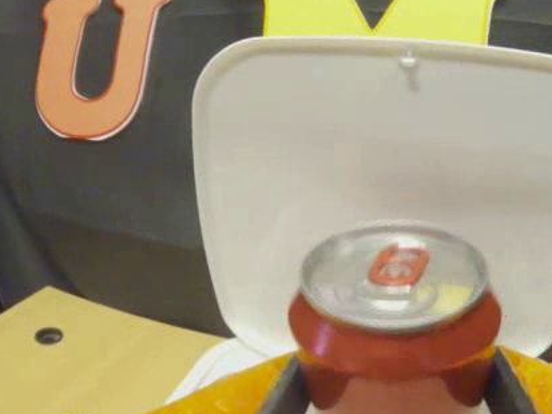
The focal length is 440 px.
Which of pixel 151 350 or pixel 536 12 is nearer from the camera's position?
pixel 536 12

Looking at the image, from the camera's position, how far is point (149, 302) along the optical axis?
732 millimetres

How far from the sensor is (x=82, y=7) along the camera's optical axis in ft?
2.126

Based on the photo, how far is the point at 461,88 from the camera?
6.22 inches

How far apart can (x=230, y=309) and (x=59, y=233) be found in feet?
2.184

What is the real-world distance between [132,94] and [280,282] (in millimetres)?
532

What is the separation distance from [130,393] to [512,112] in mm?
631

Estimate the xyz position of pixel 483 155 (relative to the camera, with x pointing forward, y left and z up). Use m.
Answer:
(0.166, -0.089, 0.025)

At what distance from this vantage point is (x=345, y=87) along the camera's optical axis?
173mm

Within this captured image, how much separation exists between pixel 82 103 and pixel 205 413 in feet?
2.300

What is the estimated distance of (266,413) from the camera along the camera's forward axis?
0.350 feet

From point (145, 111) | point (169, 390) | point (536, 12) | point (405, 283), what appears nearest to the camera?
point (405, 283)

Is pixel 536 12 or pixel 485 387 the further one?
pixel 536 12

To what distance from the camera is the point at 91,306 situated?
78.6 centimetres

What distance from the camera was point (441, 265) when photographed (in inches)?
4.39

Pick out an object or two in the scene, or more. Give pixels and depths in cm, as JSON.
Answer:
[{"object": "red pop can", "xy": [394, 369], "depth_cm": 10.0}]

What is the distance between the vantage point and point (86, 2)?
0.644 meters

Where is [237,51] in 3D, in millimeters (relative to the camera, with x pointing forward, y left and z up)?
(179, 21, 77)
